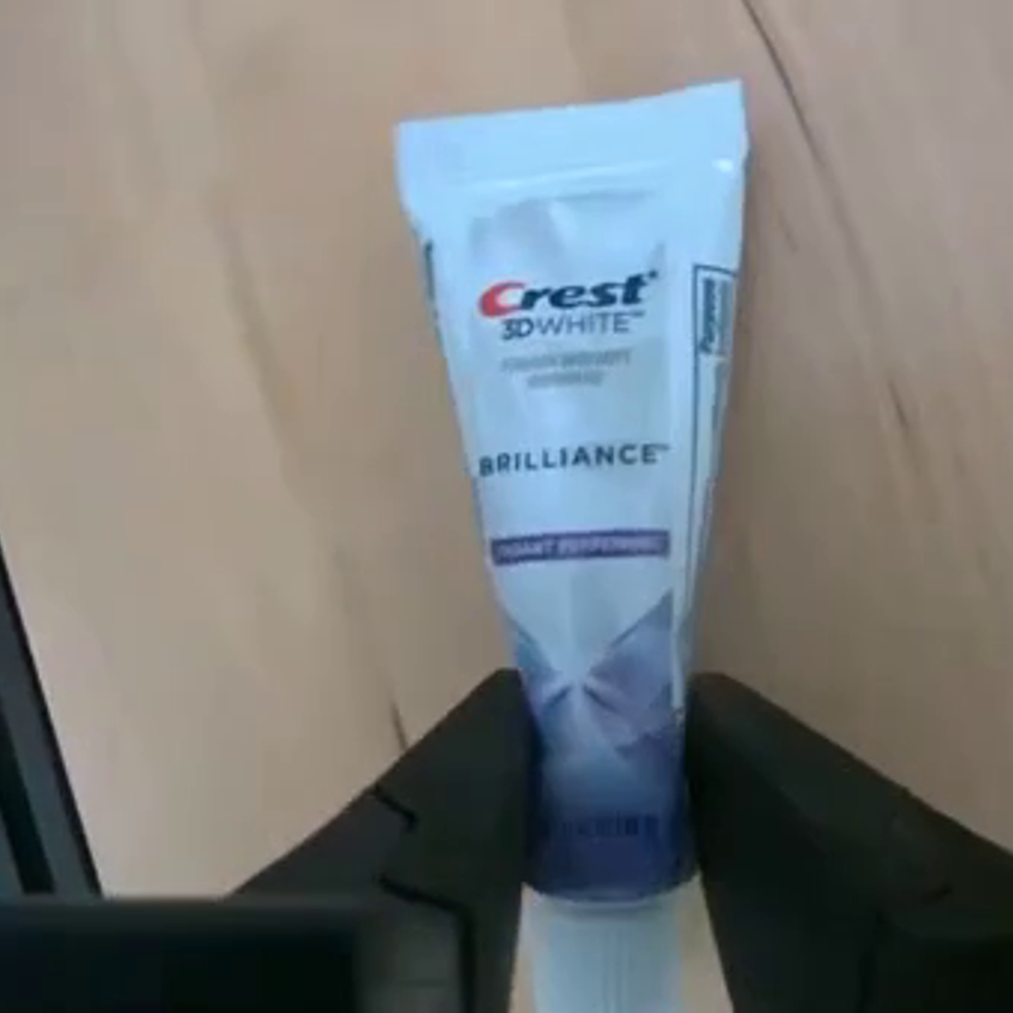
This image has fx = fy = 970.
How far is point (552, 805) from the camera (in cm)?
9.6
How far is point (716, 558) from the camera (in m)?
0.100
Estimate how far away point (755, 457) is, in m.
0.098
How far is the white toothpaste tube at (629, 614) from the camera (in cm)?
9.9
